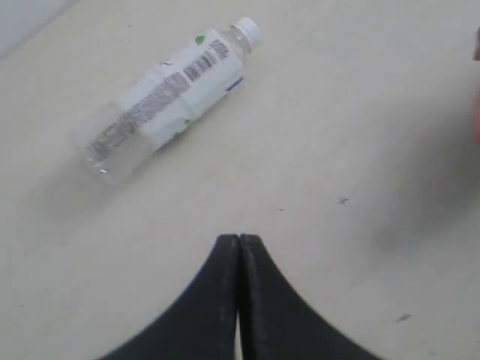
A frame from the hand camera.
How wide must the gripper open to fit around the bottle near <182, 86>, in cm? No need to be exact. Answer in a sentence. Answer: The real-world width of the bottle near <182, 86> is close to 6 cm.
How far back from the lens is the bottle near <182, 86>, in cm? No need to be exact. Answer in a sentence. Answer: Seen from the camera, the bottle near <182, 86> lies at a depth of 33 cm.
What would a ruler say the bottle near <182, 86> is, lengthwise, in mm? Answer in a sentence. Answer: Physically, the bottle near <182, 86> is about 208 mm in length.
